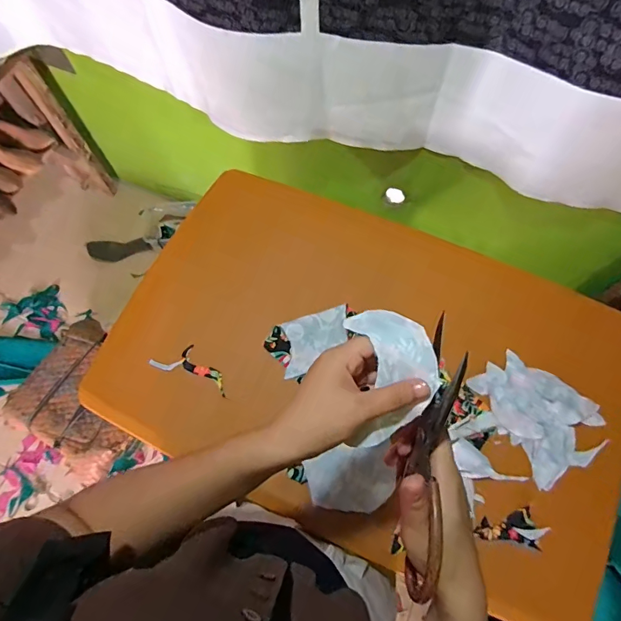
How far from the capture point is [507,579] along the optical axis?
52.3 cm

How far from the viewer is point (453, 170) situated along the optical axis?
2.978 feet

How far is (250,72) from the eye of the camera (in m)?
0.802

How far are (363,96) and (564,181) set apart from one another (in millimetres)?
403

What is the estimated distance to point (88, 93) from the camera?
121.7cm

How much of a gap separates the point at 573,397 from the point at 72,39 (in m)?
1.262

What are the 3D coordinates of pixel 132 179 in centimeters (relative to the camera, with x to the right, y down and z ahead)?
(-66.1, -48.9, 154.6)

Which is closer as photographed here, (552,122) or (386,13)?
(386,13)

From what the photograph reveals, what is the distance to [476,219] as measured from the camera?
996mm

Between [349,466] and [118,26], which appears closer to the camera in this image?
[349,466]

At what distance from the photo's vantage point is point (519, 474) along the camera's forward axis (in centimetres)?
55.9

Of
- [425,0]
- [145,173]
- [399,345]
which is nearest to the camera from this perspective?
[399,345]

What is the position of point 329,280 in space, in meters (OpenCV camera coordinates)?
(0.045, -0.070, 0.975)

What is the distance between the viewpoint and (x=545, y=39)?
59.8 cm

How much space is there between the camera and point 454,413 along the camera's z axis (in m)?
0.593

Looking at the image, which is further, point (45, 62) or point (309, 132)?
point (45, 62)

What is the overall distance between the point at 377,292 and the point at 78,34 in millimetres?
923

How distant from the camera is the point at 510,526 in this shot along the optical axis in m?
0.542

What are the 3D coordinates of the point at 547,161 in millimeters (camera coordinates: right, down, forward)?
(429, -271, 754)

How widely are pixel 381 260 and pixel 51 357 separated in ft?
2.853

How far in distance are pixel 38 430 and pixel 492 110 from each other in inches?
47.20

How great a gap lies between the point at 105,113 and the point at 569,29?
1.262m

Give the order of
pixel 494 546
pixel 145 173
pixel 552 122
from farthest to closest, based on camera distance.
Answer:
1. pixel 145 173
2. pixel 552 122
3. pixel 494 546
